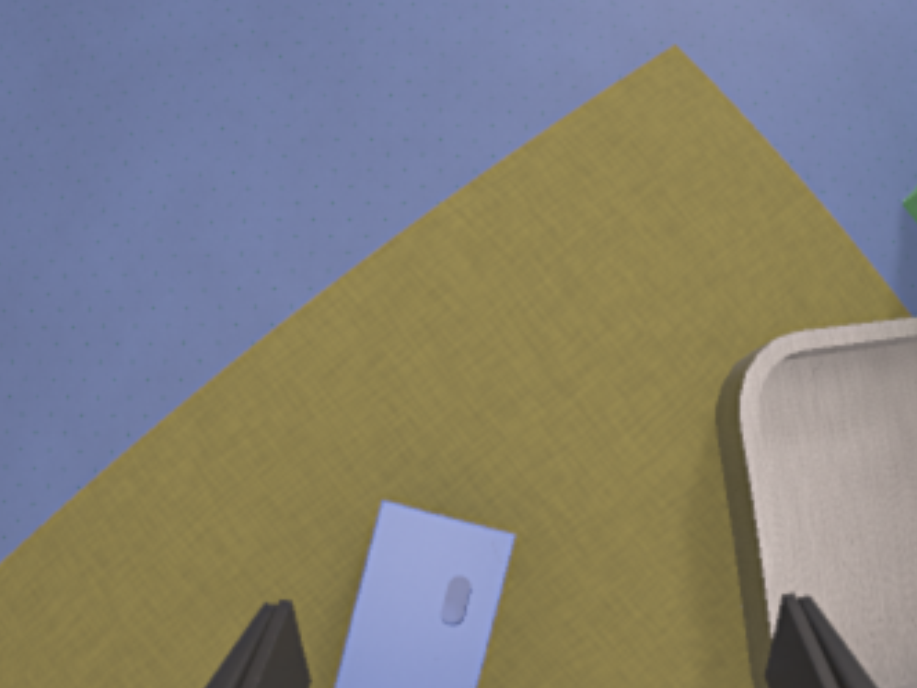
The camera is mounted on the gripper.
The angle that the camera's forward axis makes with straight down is 13°.
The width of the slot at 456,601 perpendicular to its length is 7mm.
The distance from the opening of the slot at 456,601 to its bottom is 5mm.
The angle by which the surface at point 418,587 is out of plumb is 90°.
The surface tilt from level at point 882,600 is 0°.
